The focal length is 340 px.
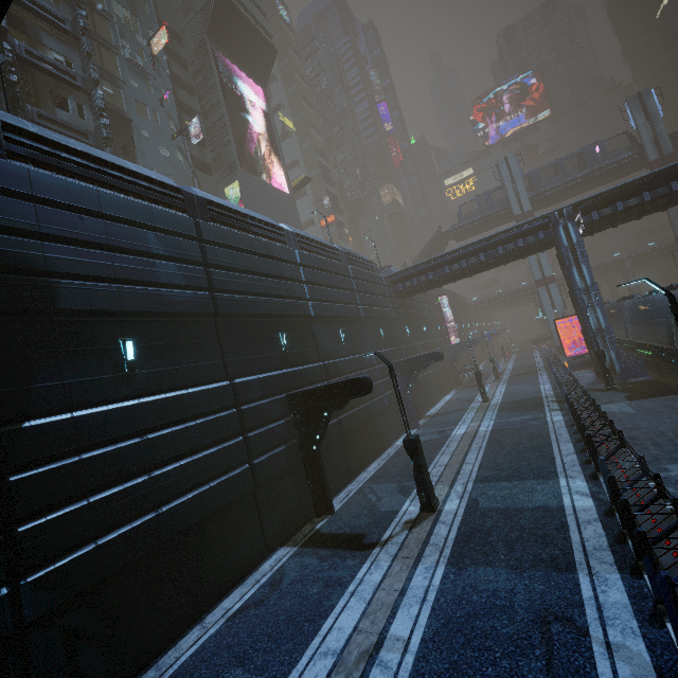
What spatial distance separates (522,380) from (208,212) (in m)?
30.6

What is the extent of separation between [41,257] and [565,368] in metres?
30.2

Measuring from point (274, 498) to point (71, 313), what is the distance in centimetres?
853

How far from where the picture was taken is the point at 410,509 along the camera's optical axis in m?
11.9

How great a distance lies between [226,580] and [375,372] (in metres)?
14.0

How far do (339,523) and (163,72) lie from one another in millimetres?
39216

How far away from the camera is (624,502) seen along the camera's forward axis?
276 inches

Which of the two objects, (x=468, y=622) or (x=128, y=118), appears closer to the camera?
(x=468, y=622)

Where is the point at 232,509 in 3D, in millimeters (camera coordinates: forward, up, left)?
(10547, -5290, 3312)

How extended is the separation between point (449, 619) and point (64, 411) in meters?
9.43

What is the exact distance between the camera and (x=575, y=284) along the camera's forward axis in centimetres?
2297

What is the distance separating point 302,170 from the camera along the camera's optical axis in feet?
214

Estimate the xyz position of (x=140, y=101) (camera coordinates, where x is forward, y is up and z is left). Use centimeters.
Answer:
(2755, 1933, 1614)

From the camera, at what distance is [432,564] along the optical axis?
862 centimetres

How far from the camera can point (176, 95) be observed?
33375 millimetres

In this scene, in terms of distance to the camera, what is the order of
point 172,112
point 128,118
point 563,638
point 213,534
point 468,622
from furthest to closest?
1. point 172,112
2. point 128,118
3. point 213,534
4. point 468,622
5. point 563,638

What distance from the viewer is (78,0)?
2308 cm

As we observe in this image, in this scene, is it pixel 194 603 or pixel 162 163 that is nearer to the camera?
pixel 194 603

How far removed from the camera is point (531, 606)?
6.57 m

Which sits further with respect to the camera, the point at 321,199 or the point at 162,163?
the point at 321,199

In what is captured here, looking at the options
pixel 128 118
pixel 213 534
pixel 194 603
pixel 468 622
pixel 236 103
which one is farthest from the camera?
pixel 236 103

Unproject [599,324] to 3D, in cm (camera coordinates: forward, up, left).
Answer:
(2453, 103, -1882)

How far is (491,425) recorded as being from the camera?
19844 millimetres
